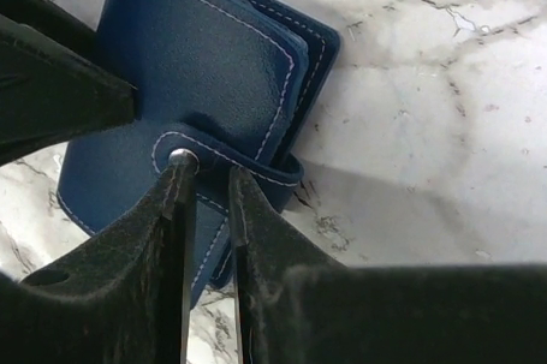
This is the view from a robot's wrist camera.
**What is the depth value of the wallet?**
0.15 m.

